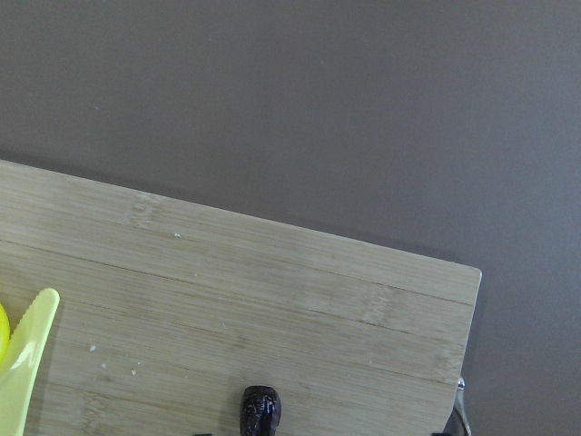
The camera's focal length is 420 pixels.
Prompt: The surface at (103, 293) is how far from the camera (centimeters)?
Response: About 22.8 cm.

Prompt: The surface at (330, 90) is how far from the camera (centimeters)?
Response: About 25.0 cm.

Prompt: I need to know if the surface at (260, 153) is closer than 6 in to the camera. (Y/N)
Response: N.

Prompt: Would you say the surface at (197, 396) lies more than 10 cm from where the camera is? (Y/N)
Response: Y.

